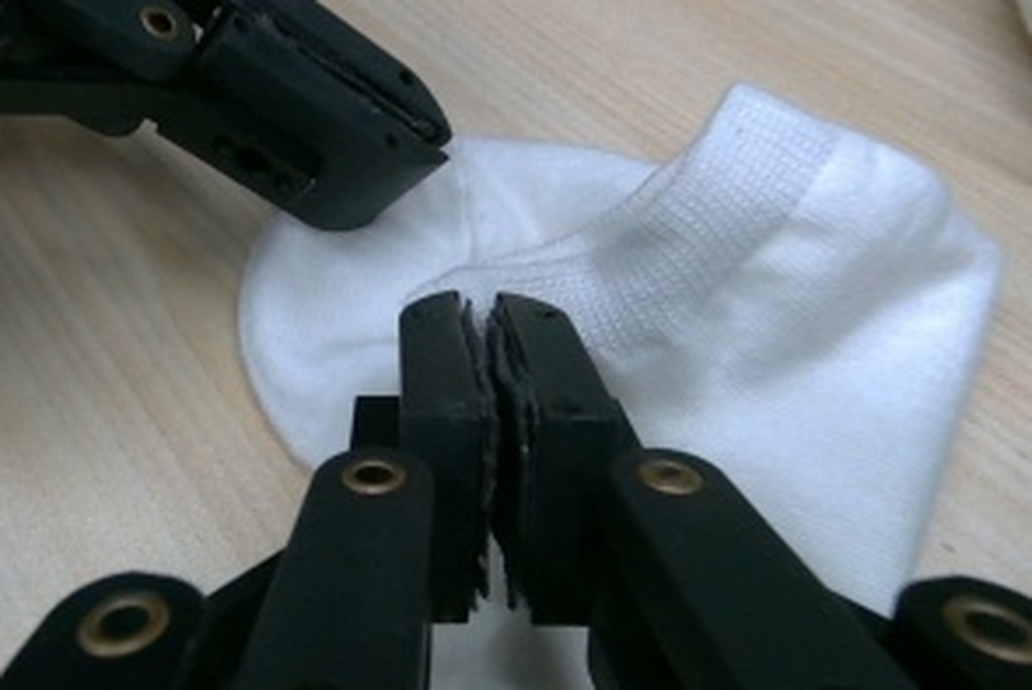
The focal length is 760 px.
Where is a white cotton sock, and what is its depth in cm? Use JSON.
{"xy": [771, 271], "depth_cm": 10.2}
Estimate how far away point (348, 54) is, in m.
0.114
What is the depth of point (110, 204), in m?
0.147
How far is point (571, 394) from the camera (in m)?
0.073
